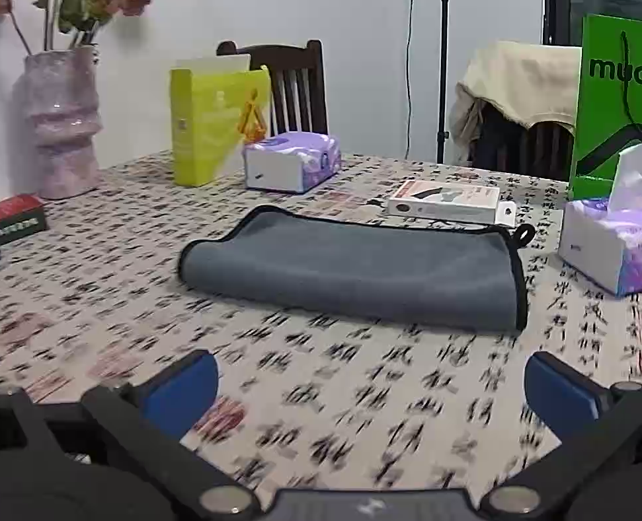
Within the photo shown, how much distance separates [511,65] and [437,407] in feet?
4.456

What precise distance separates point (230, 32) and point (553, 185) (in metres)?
0.863

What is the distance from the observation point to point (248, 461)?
25.4cm

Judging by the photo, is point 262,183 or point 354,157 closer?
point 262,183

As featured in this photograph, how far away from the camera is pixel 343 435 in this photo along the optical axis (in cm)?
27.0

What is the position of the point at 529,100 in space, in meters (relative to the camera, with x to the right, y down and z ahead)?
(0.631, -0.489, 1.346)

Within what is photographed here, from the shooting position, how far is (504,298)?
0.347 meters

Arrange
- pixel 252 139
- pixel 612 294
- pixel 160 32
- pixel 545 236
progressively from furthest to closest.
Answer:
1. pixel 160 32
2. pixel 252 139
3. pixel 545 236
4. pixel 612 294

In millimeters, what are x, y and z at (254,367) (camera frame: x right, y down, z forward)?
(-46, 74, 333)

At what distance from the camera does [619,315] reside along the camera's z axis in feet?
1.181

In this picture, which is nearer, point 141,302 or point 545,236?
point 141,302

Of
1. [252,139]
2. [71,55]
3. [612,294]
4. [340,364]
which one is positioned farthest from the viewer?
[252,139]

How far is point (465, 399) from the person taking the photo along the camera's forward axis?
0.955 feet

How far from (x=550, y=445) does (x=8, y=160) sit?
0.882 metres

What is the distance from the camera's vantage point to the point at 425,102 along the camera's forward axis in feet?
6.193

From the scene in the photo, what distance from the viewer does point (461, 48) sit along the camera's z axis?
181.8 cm

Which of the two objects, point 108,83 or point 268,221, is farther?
point 108,83

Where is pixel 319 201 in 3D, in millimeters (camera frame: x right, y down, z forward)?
(-2, -82, 674)

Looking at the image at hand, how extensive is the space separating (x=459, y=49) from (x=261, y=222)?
164.1 cm

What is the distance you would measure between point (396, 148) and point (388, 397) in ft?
5.936

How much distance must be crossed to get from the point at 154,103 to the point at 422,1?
1.273 meters

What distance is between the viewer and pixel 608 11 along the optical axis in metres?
1.656

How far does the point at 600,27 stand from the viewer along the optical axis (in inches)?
19.92
